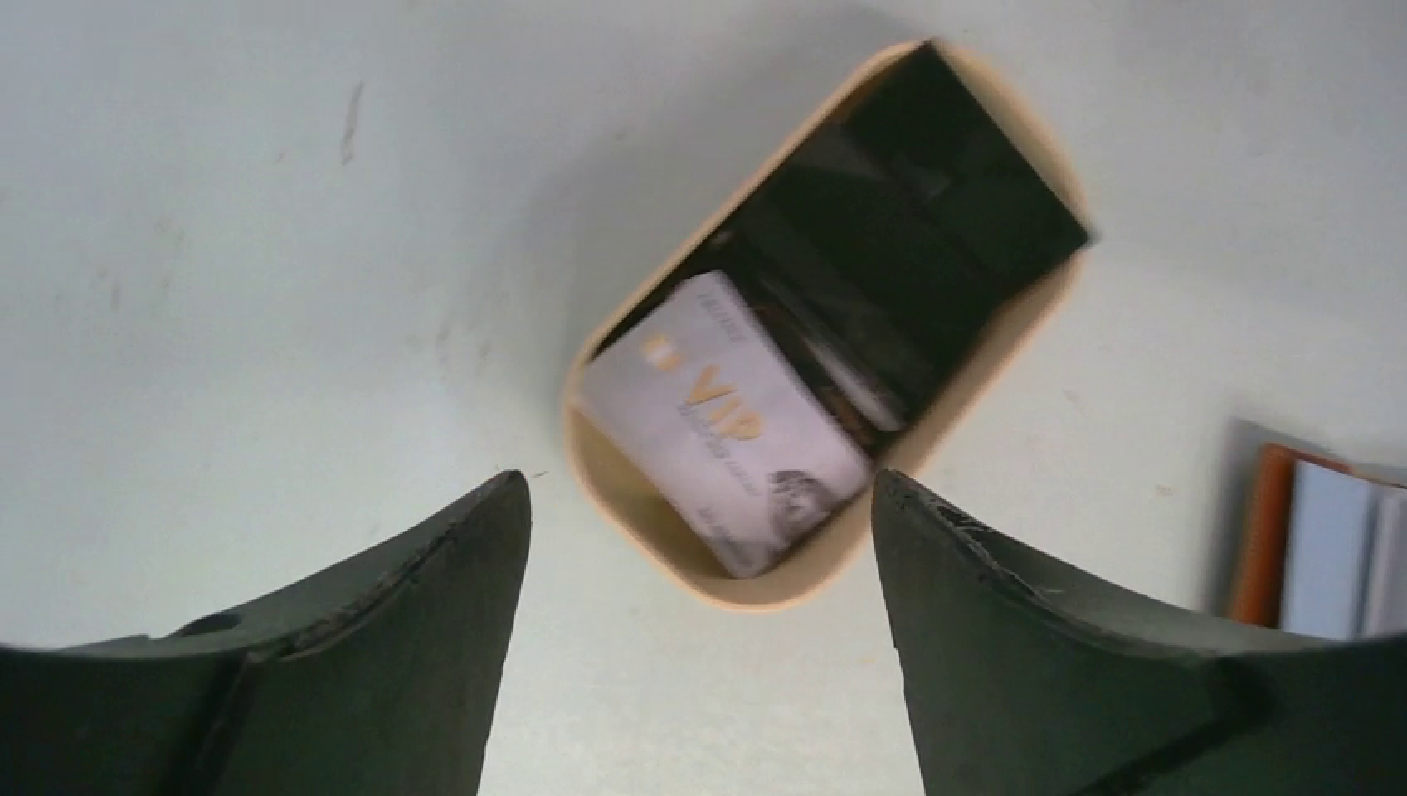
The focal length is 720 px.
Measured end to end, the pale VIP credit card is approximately 0.086 metres.
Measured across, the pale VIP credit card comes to 0.056 metres.
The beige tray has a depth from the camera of 0.222 metres.
